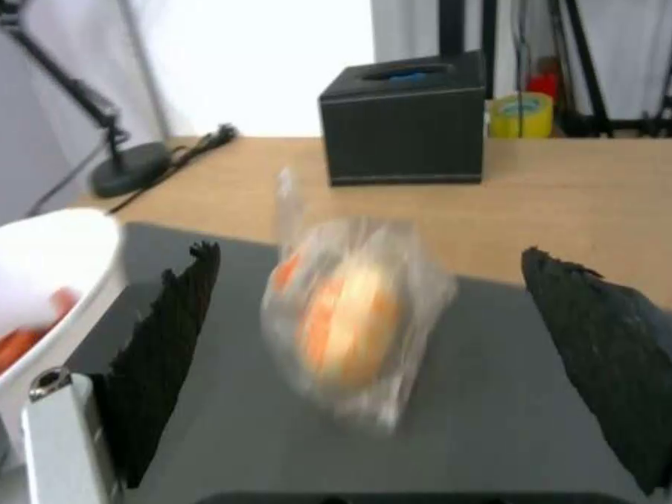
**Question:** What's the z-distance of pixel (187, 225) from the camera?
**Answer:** 51.3 centimeters from the camera.

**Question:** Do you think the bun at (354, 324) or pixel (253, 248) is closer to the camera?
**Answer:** The bun at (354, 324) is closer to the camera.

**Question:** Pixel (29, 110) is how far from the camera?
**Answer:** That's 90.8 centimeters.

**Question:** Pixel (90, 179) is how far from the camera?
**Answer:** Somewhere near 67.7 centimeters.

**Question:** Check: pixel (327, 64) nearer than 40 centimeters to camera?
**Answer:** No

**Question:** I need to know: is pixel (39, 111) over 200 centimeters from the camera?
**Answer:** No

